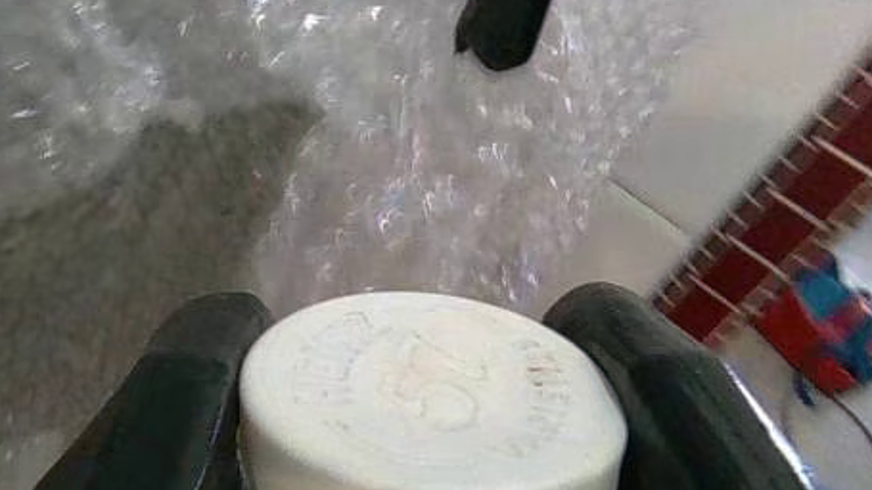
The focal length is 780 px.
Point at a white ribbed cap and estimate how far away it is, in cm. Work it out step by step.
Location: (434, 443)
Edges: (246, 477), (616, 477)
Apparent size = 616 − 246 = 370 px
True size ≈ 3.2 cm
Distance = focal length × true size / apparent size = 780 × 3.2 / 370 = 6.7 cm
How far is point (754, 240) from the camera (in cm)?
58.6
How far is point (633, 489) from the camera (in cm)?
6.9
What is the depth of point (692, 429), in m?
0.07
